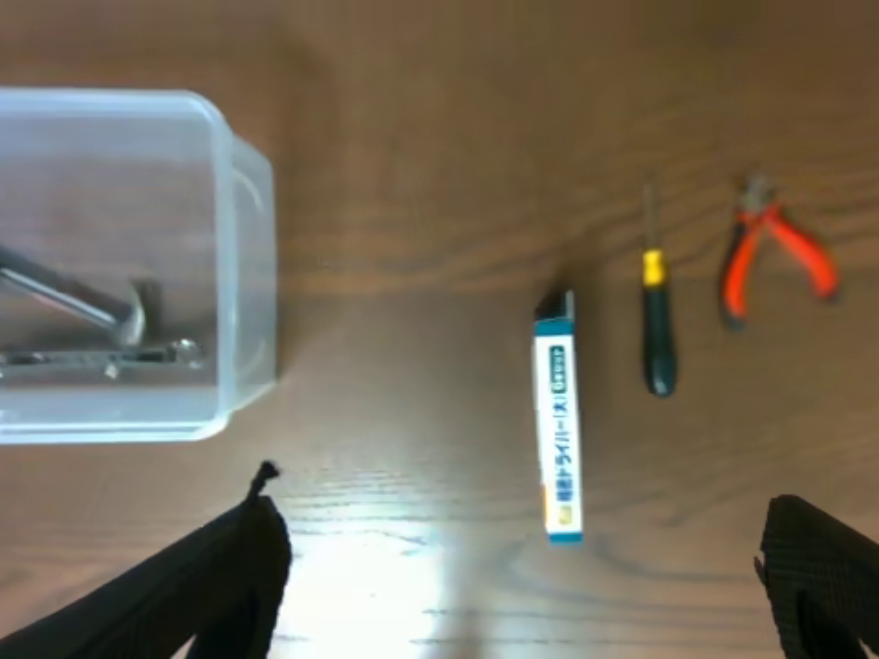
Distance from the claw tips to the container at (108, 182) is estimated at 448 mm.
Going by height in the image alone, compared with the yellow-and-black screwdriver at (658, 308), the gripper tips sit lower.
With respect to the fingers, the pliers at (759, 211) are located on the right.
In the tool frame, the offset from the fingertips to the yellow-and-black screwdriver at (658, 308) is 92 mm to the right, 86 mm down and 305 mm forward.
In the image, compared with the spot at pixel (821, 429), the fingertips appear lower.
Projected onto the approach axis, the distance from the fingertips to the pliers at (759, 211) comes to 343 mm.
